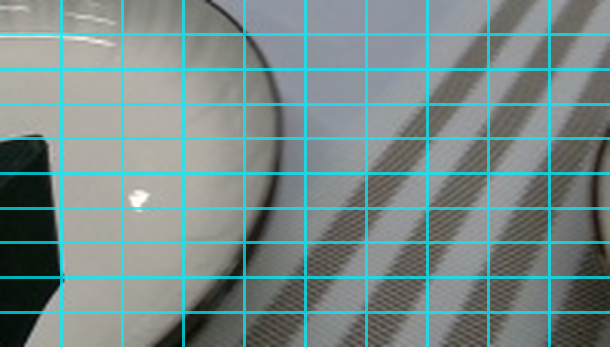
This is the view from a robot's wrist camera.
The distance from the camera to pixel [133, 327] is 7 inches.
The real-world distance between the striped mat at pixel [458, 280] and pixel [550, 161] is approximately 2 inches.
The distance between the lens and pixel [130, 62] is 9 inches.
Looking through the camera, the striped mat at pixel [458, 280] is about 7 inches away.
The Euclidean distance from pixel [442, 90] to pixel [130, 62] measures 4 inches.
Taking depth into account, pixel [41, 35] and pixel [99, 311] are 4 inches apart.
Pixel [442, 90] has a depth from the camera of 10 inches.
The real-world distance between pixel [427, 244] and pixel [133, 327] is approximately 3 inches.
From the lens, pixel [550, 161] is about 9 inches away.
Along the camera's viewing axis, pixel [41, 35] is 9 inches out.
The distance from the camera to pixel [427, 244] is 8 inches.
